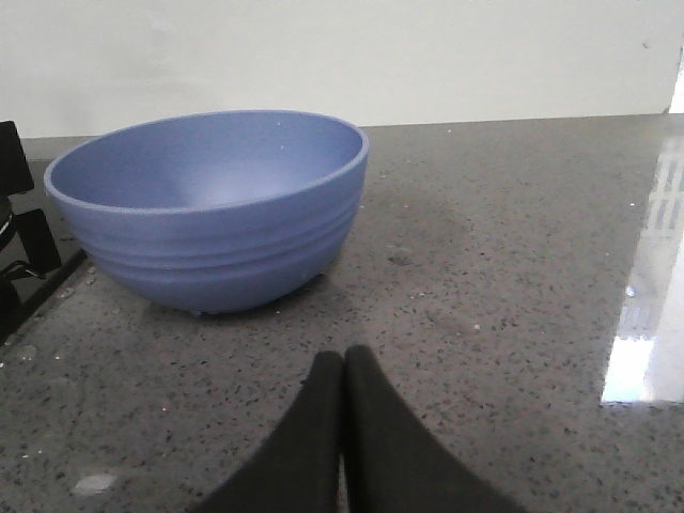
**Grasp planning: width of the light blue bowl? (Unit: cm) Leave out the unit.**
11.8

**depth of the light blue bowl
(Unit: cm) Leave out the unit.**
18.8

